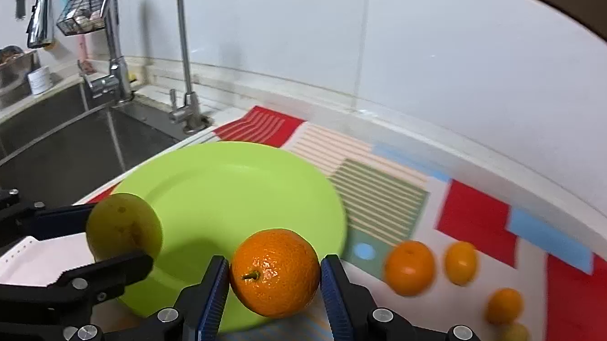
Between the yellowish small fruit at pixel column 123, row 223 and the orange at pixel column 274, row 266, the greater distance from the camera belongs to the yellowish small fruit.
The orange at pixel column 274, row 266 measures 0.037 m across.
